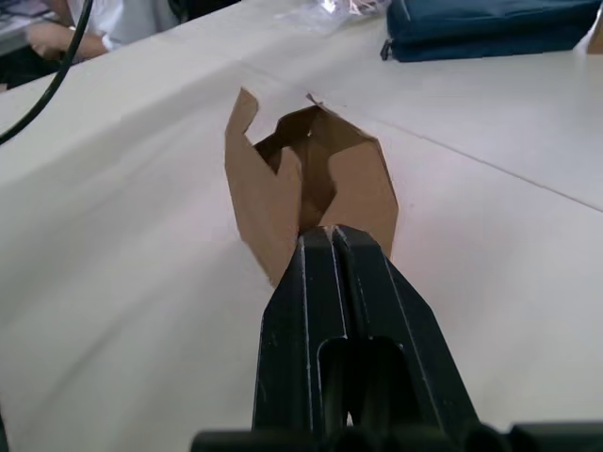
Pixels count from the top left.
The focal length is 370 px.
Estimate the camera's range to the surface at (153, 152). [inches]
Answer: Roughly 15.6 in.
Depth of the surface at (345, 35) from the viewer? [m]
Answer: Roughly 0.548 m.
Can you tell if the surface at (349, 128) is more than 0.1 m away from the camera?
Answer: Yes.
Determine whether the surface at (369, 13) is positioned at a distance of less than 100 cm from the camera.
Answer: Yes.
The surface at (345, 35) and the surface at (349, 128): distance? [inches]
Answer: Roughly 16.2 in.
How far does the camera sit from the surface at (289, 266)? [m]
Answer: Roughly 0.077 m.
